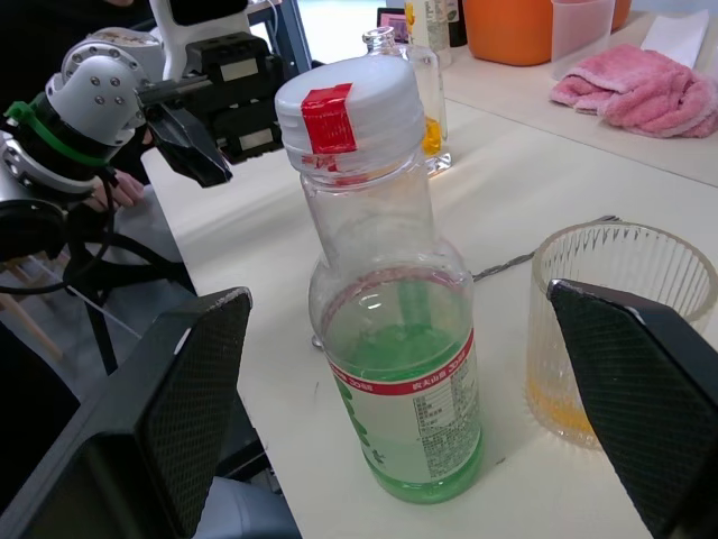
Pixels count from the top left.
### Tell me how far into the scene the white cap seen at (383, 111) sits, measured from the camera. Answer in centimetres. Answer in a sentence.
Along the camera's viewing axis, the white cap seen at (383, 111) is 10.7 centimetres out.

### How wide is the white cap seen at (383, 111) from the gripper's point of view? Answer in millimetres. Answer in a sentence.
The real width of the white cap seen at (383, 111) is roughly 36 millimetres.

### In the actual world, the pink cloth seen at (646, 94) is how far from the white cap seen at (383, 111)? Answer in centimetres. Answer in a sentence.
A straight line from the pink cloth seen at (646, 94) to the white cap seen at (383, 111) would be 44.3 centimetres long.

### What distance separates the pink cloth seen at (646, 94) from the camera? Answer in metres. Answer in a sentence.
From the lens, the pink cloth seen at (646, 94) is about 0.427 metres away.

